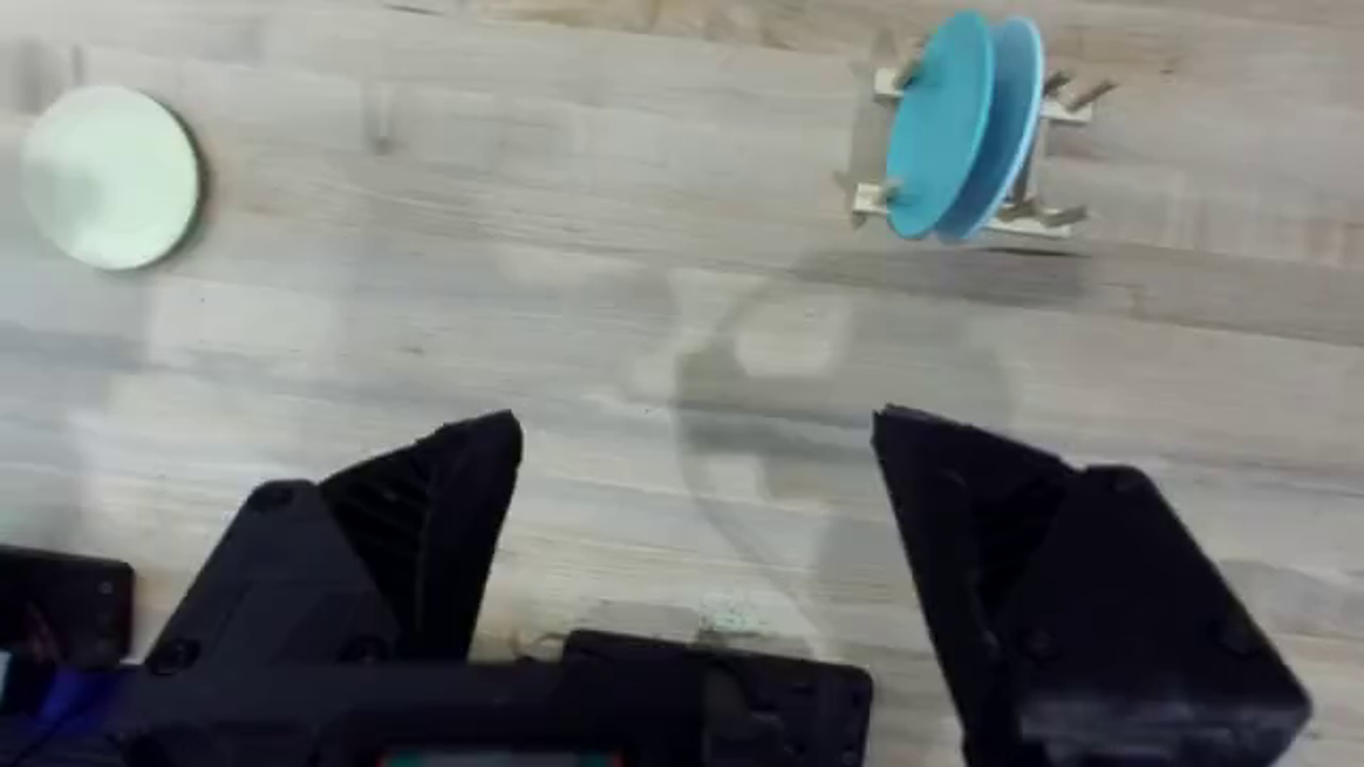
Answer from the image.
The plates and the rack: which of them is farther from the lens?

the rack

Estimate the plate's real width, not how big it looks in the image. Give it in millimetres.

approximately 123 millimeters

